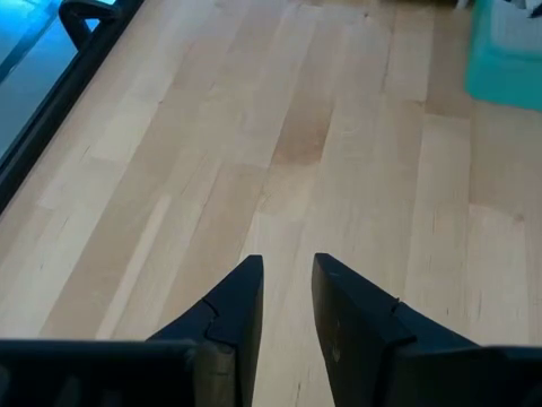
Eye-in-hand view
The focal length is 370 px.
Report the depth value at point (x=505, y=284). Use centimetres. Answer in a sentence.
The range from the camera to point (x=505, y=284) is 31.0 cm.

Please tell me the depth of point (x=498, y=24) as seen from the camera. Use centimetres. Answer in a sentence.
Point (x=498, y=24) has a depth from the camera of 37.5 cm.

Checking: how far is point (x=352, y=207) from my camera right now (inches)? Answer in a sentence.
The distance between the lens and point (x=352, y=207) is 13.7 in.

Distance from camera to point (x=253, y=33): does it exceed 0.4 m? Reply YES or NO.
YES

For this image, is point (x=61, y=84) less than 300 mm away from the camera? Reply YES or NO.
NO

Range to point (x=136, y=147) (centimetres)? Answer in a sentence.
The estimated depth of point (x=136, y=147) from the camera is 38.7 cm.

